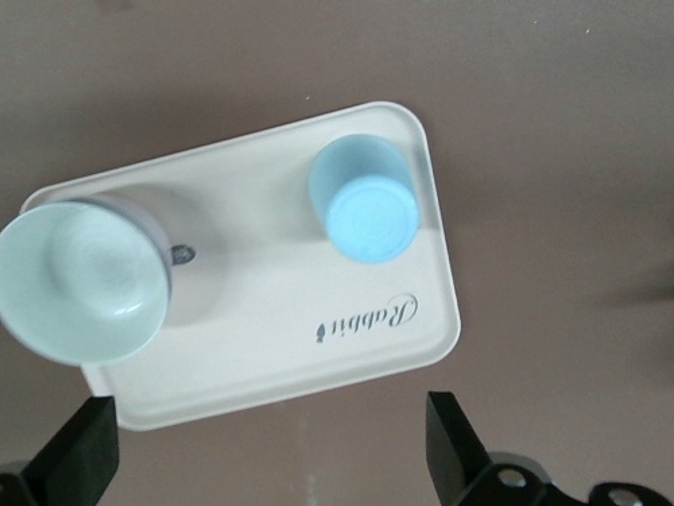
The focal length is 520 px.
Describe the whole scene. A white tray with rounded corners lies at an angle on a plain brownish surface, seen from above. A blue cup-like object sits on the tray, and a larger bowl or cup with a pale green inside is at its left end. Two black gripper fingers reach in from the bottom of the view.
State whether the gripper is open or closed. The gripper is open, with its two black fingers spread wide apart.
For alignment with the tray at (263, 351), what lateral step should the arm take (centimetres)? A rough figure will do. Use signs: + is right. -3
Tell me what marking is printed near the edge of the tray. The word "Rabbit" is printed there in dark, decorative lettering, and it appears upside down in this view.
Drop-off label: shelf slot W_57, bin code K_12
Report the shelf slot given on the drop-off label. The shelf slot is W_57.
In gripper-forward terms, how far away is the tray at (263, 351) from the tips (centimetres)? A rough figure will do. 26
